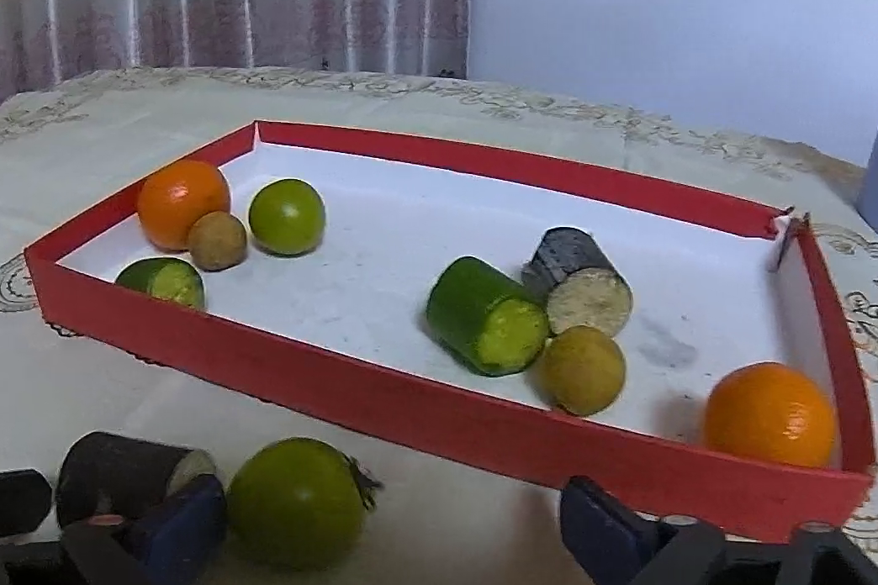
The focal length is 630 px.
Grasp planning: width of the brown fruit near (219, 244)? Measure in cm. 2.7 cm.
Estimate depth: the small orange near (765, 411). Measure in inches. 6.1 in.
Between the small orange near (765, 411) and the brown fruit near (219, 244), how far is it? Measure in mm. 223 mm.
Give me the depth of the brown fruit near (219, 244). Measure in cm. 26.8 cm.
